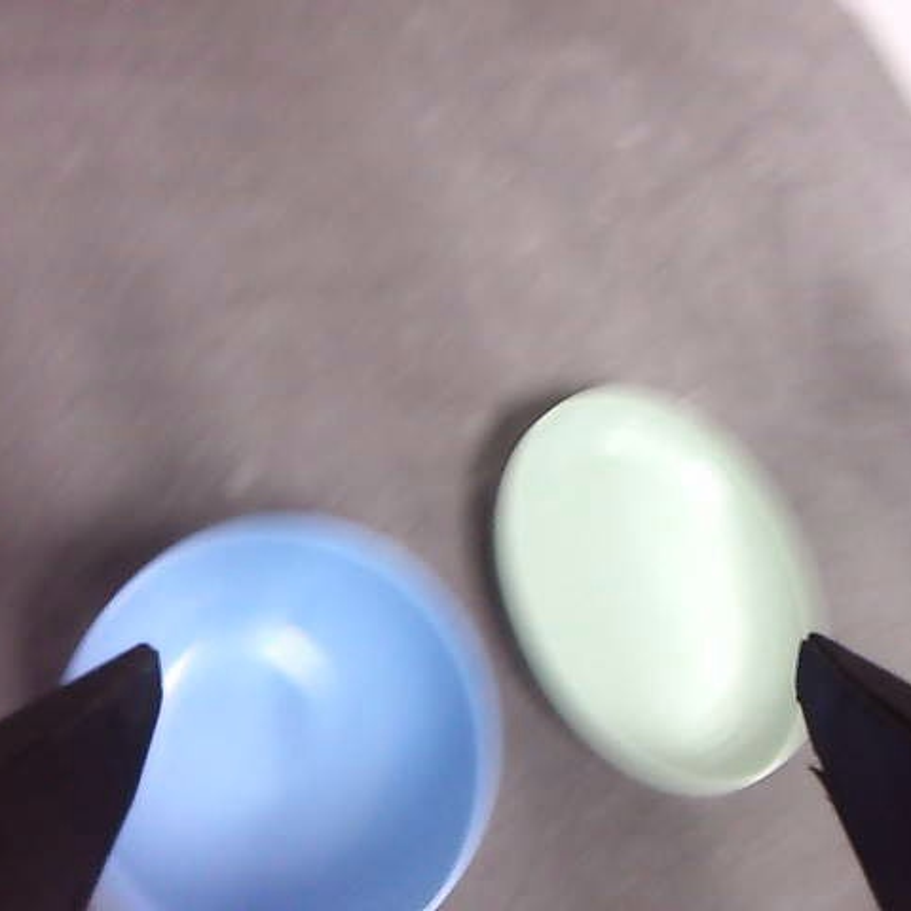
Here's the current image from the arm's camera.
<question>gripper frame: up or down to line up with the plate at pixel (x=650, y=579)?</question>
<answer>Move the gripper down.</answer>
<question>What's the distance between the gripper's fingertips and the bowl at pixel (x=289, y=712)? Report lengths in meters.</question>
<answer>Something like 0.218m.</answer>
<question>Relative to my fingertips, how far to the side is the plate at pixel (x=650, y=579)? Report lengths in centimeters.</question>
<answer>Roughly 8.4cm to the right.</answer>
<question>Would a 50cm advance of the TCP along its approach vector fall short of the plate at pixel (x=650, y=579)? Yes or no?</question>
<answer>No.</answer>
